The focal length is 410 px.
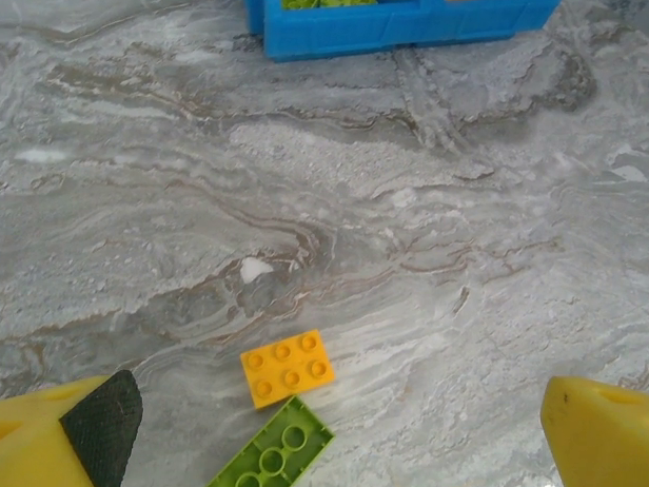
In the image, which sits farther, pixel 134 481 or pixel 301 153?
pixel 301 153

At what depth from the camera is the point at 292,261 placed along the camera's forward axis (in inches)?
11.47

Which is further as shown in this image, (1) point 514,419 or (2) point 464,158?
(2) point 464,158

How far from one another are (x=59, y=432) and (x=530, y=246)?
0.33 metres

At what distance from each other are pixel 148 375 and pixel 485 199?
0.930ft

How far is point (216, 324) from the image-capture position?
0.26 metres

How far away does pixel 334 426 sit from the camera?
9.59 inches

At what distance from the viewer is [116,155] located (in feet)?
1.03

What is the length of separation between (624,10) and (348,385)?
682mm

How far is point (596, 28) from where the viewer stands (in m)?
0.50

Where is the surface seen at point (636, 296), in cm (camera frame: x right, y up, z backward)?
(24.6, -4.2, -31.9)

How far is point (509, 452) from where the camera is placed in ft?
0.82

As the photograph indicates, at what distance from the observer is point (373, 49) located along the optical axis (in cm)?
41.3

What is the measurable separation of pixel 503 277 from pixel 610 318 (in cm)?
8.7

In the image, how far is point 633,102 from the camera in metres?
0.44

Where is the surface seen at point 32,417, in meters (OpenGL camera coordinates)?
(-0.050, -0.030, -0.071)

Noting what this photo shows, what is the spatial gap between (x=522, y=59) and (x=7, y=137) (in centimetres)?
49.0

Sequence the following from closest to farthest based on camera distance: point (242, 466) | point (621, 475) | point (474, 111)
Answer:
point (621, 475)
point (242, 466)
point (474, 111)

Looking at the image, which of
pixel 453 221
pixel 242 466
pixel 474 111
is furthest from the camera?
pixel 474 111

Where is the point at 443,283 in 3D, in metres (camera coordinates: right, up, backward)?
(0.086, -0.029, -0.300)

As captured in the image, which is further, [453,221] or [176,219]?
[453,221]

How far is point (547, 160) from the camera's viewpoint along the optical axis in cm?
37.7

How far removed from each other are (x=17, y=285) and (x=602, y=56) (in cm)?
61.1
